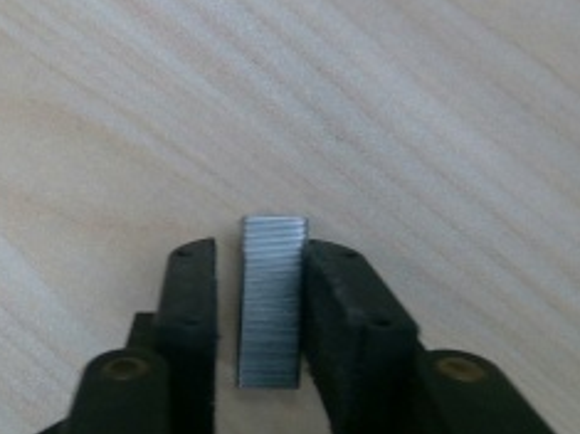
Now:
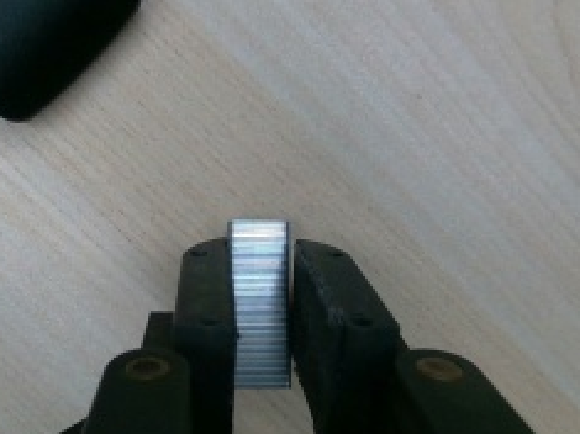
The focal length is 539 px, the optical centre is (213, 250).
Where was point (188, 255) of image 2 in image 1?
on the gripper
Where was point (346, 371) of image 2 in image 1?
on the gripper
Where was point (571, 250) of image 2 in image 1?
out of view
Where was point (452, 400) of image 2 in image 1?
on the gripper
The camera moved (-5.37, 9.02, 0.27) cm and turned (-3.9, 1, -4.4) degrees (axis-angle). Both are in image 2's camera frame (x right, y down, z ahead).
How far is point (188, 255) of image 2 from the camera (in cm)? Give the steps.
Same point in image 1: it moves with the camera, so can't triangulate
Estimated depth: about 9.4 cm
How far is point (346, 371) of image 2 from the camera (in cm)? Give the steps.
Same point in image 1: it moves with the camera, so can't triangulate
Estimated depth: about 7.2 cm
